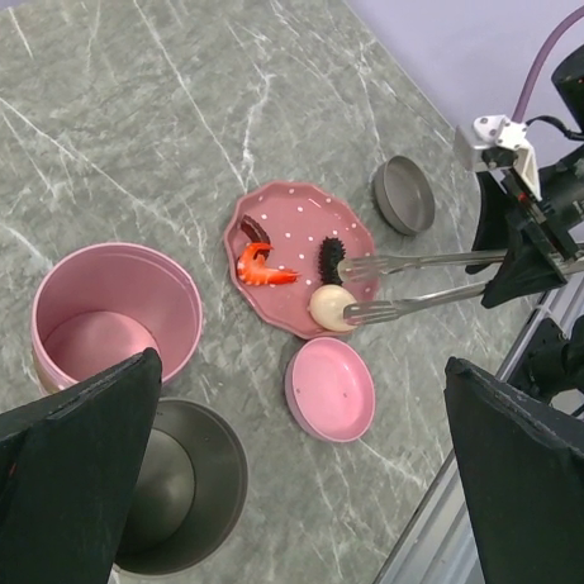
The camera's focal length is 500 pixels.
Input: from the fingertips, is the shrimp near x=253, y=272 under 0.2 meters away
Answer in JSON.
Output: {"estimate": false}
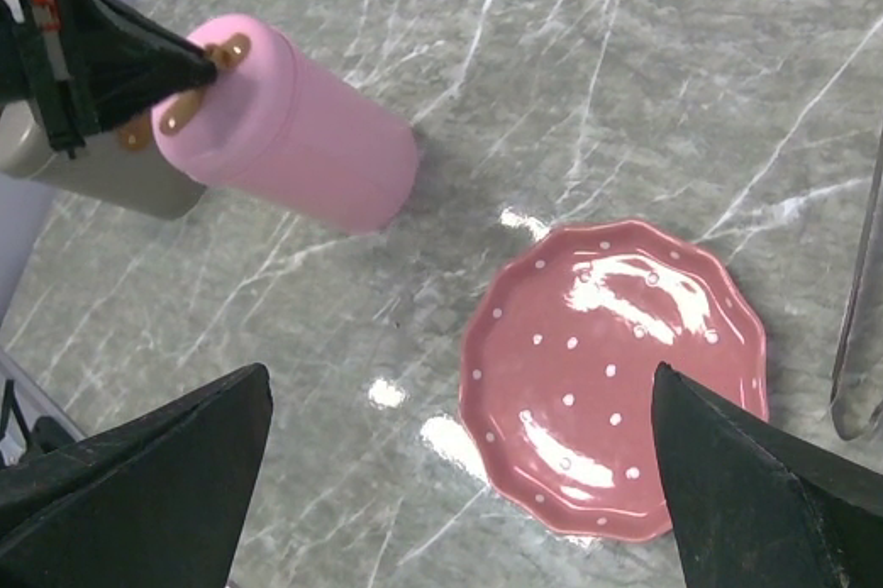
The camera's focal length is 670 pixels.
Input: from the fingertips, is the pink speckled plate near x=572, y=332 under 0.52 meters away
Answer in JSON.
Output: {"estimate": true}
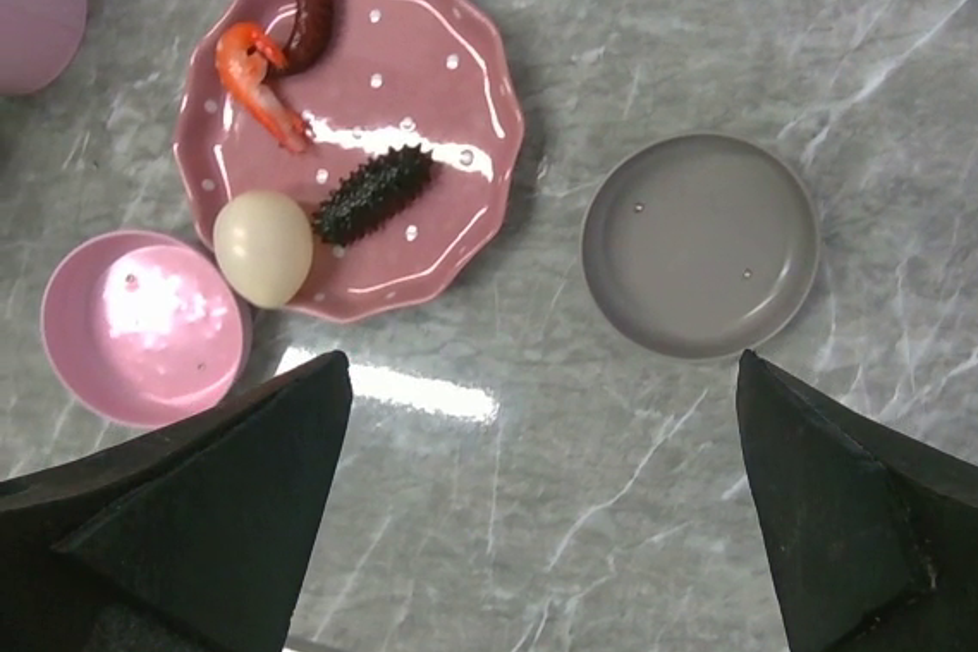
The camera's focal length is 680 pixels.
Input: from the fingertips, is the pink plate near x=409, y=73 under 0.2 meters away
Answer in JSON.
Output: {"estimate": false}
